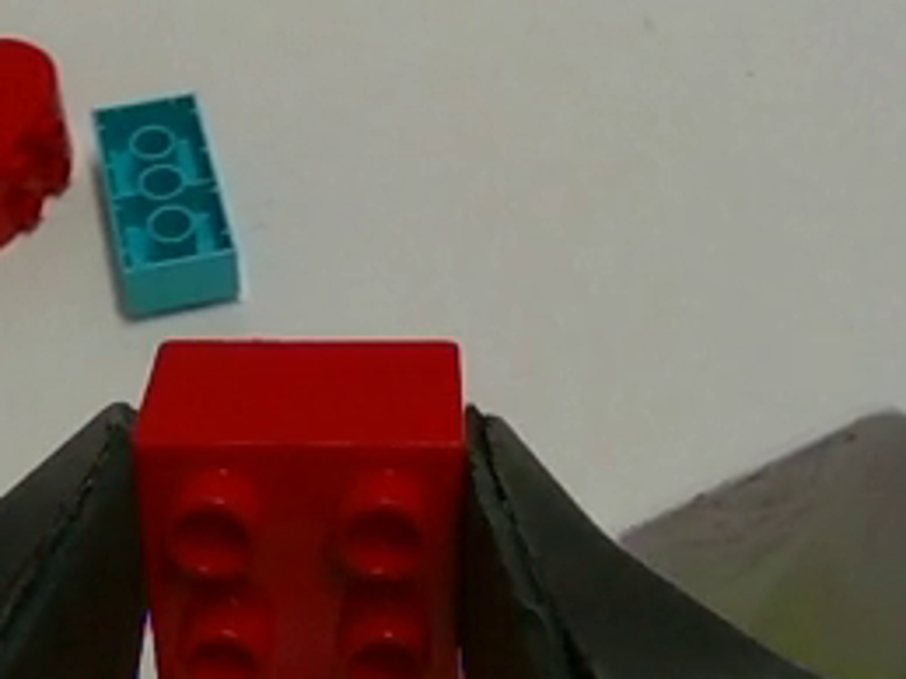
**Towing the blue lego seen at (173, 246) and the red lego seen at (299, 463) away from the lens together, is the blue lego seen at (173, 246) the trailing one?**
No.

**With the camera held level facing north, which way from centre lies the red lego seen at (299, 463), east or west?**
West.

